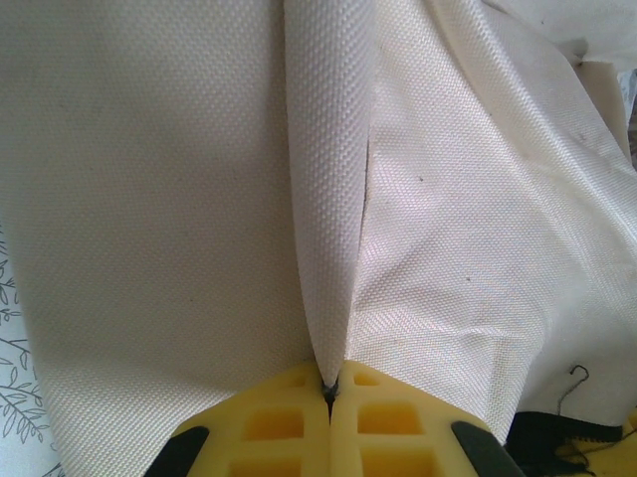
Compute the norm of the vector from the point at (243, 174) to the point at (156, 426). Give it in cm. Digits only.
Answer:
7.5
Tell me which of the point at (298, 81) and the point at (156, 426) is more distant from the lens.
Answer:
point at (156, 426)
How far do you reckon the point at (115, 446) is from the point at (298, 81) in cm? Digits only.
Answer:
10.9
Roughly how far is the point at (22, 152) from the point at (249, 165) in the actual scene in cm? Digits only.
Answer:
5.6
